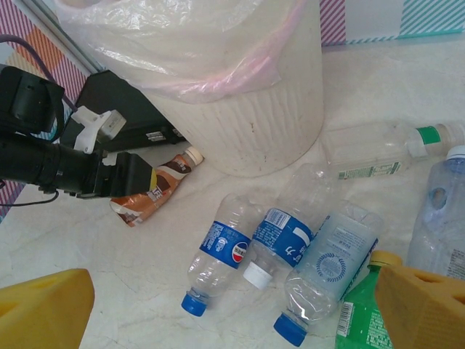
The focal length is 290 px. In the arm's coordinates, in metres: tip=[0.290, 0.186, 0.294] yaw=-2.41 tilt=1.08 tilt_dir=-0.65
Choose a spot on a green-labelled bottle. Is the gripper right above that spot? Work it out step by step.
Green-labelled bottle: at (360, 320)
Where the gripper would land: (317, 339)
Offset right in the image ~ 0.045 m
Offset up in the image ~ 0.010 m
Image right, in the arm's axes = (cos(yaw), sin(yaw)) = (cos(-2.41), sin(-2.41)) = (-0.744, -0.668)
Image up, in the arm's axes = (-sin(yaw), cos(yaw)) = (0.668, -0.744)
Move = offset right * image right + offset up * image up = 0.045 * (-0.744, -0.668) + 0.010 * (0.668, -0.744) = (-0.027, -0.037) m
Target = tip + move = (0.290, 0.186) + (-0.027, -0.037) = (0.263, 0.149) m
Length of the move = sqrt((-0.027)**2 + (-0.037)**2) = 0.046 m
Lined up (within 0.02 m)? 0.046 >= 0.02, so no
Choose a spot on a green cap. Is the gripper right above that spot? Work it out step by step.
Green cap: at (429, 135)
Where the gripper would land: (317, 339)
Offset right in the image ~ 0.169 m
Offset up in the image ~ 0.203 m
Image right, in the arm's axes = (cos(yaw), sin(yaw)) = (cos(-2.41), sin(-2.41)) = (-0.744, -0.668)
Image up, in the arm's axes = (-sin(yaw), cos(yaw)) = (0.668, -0.744)
Move = offset right * image right + offset up * image up = 0.169 * (-0.744, -0.668) + 0.203 * (0.668, -0.744) = (0.010, -0.264) m
Target = tip + move = (0.290, 0.186) + (0.010, -0.264) = (0.300, -0.078) m
Length of the move = sqrt(0.010**2 + (-0.264)**2) = 0.264 m
Lined up (within 0.02 m)? 0.264 >= 0.02, so no
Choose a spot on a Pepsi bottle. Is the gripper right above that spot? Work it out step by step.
Pepsi bottle: at (219, 257)
Where the gripper would land: (317, 339)
Offset right in the image ~ -0.097 m
Offset up in the image ~ 0.085 m
Image right, in the arm's axes = (cos(yaw), sin(yaw)) = (cos(-2.41), sin(-2.41)) = (-0.744, -0.668)
Image up, in the arm's axes = (-sin(yaw), cos(yaw)) = (0.668, -0.744)
Move = offset right * image right + offset up * image up = -0.097 * (-0.744, -0.668) + 0.085 * (0.668, -0.744) = (0.129, 0.002) m
Target = tip + move = (0.290, 0.186) + (0.129, 0.002) = (0.419, 0.188) m
Length of the move = sqrt(0.129**2 + 0.002**2) = 0.129 m
Lined up (within 0.02 m)? 0.129 >= 0.02, so no
